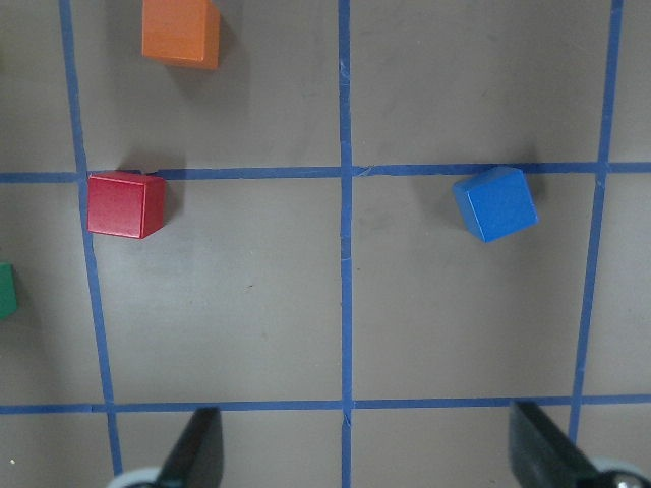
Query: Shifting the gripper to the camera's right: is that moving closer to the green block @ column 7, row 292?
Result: no
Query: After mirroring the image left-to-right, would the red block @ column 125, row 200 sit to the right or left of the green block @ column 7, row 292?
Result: left
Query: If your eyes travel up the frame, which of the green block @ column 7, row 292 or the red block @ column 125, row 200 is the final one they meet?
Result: the red block
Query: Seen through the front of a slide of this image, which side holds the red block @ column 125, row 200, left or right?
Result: left
